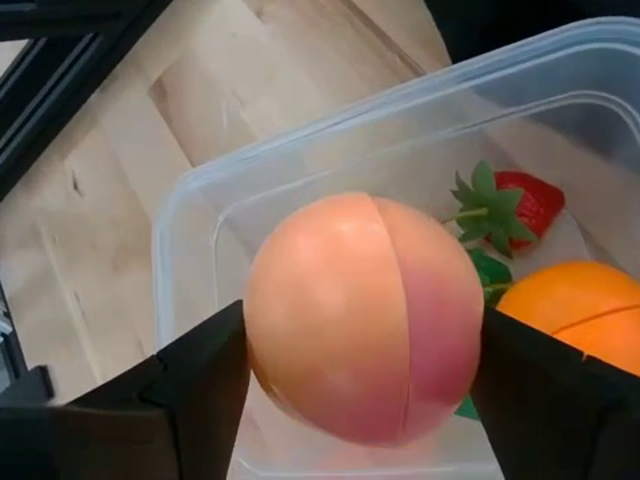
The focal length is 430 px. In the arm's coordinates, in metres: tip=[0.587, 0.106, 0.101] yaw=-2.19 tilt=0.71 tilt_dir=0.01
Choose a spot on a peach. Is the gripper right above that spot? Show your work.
Peach: pixel (363, 320)
Spot straight below the gripper: (364, 316)
Error right in the picture: about 0.011 m
Error up in the picture: about -0.002 m
Picture right, in the arm's axes = (cos(yaw), sin(yaw)) = (cos(-2.19), sin(-2.19)) = (-0.580, -0.814)
Picture up, in the arm's axes = (-sin(yaw), cos(yaw)) = (0.814, -0.580)
Move = error right * picture right + error up * picture up = 0.011 * (-0.580, -0.814) + (-0.002) * (0.814, -0.580) = (-0.008, -0.008) m
Goal = tip + move = (0.587, 0.106) + (-0.008, -0.008) = (0.579, 0.098) m
Length of the move = sqrt((-0.008)^2 + (-0.008)^2) = 0.011 m
Lined up (within 0.02 m)? 0.011 < 0.02, so yes
